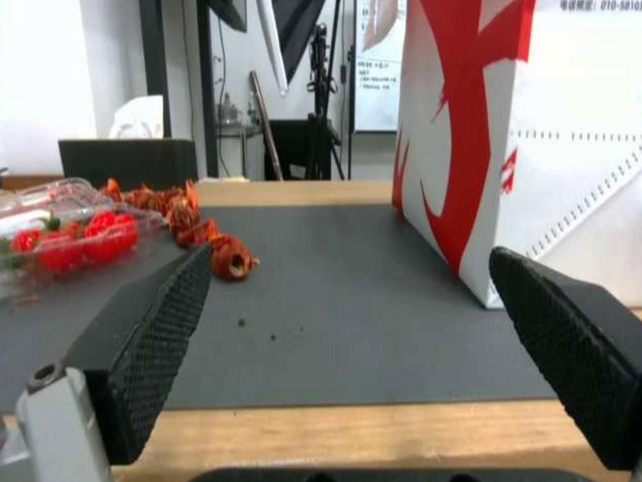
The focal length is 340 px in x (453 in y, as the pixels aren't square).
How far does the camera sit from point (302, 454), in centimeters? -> 14.8 cm
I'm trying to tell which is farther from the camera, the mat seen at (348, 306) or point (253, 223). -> Point (253, 223)
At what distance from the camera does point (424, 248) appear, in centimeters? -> 35.9 cm
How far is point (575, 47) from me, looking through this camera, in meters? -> 0.212 m
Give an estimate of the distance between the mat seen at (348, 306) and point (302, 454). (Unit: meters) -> 0.117 m
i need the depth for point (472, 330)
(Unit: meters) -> 0.225 m
